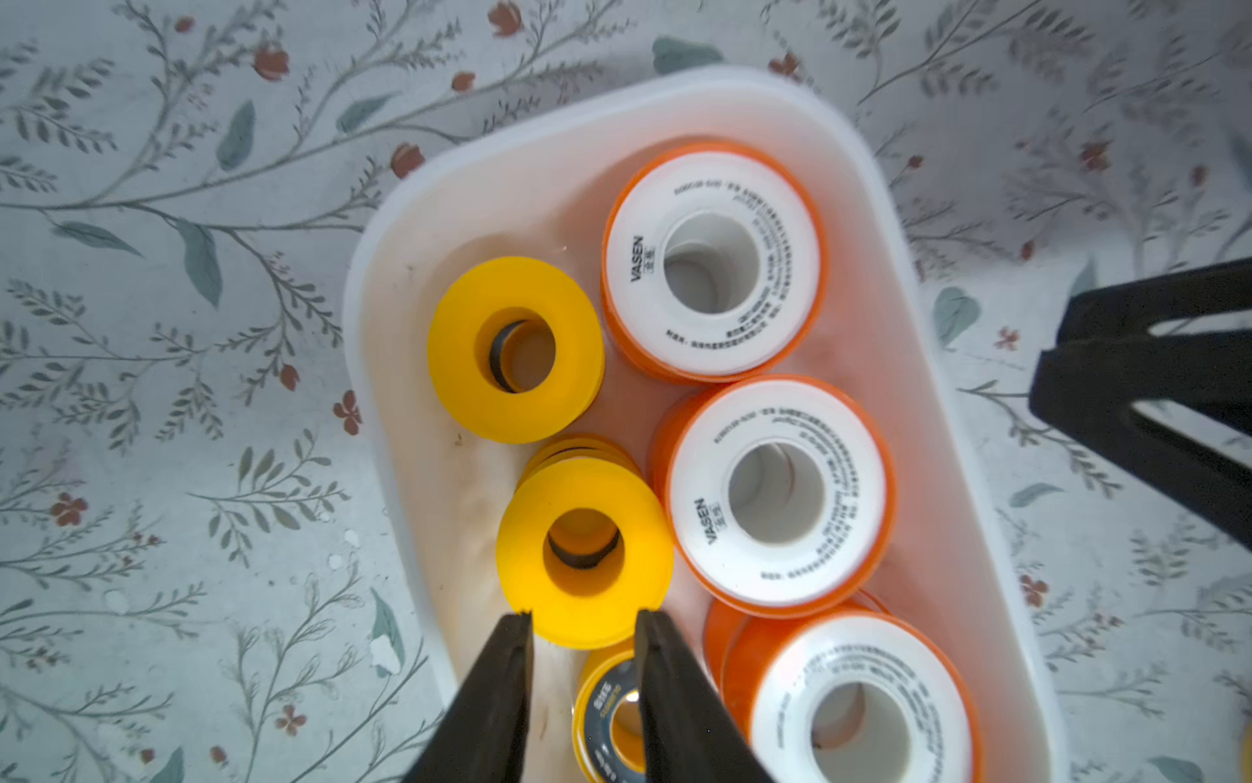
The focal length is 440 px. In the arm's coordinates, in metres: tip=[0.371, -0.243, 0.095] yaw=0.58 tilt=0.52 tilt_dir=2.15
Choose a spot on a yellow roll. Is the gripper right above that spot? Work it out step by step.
Yellow roll: pixel (515, 289)
Where the gripper would land: (596, 550)
Offset right in the picture ≈ -0.026 m
Offset up in the picture ≈ 0.081 m
Picture right, in the arm's axes = (cos(yaw), sin(yaw)) = (cos(0.58), sin(0.58)) = (0.836, 0.548)
Picture up, in the arm's axes = (-sin(yaw), cos(yaw)) = (-0.548, 0.836)
Move = offset right × picture right + offset up × picture up = -0.026 × (0.836, 0.548) + 0.081 × (-0.548, 0.836) = (-0.066, 0.053) m
Target = tip + move = (0.371, -0.243) + (-0.066, 0.053) = (0.305, -0.190) m
Length of the move = √((-0.066)² + 0.053²) = 0.085 m
Lined up (within 0.02 m)? 0.085 ≥ 0.02, so no
